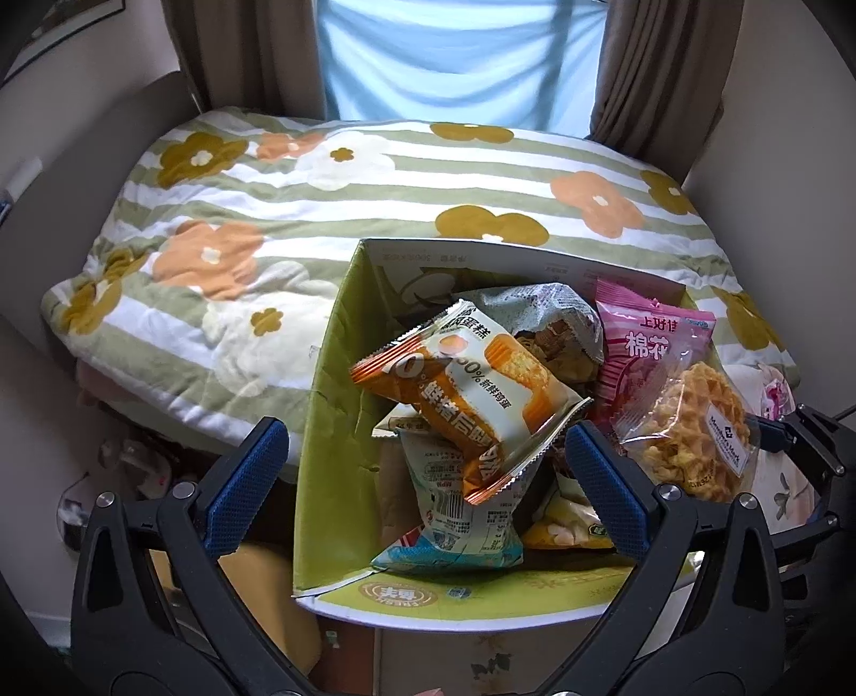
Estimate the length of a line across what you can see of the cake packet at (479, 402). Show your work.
True span ≈ 9.6 cm
Edge pixels: (411, 330), (531, 457)
Span in the image = sqrt((531 - 411)^2 + (457 - 330)^2) = 175 px
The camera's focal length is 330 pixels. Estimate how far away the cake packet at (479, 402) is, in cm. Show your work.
Distance = focal length * true span / span in the image = 330 * 9.6 / 175 = 18.1 cm
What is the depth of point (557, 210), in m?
0.783
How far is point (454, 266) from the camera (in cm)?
27.3
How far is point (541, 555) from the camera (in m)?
0.224
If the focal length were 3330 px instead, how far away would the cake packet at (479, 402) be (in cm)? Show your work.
Distance = focal length * true span / span in the image = 3330 * 9.6 / 175 = 182.7 cm
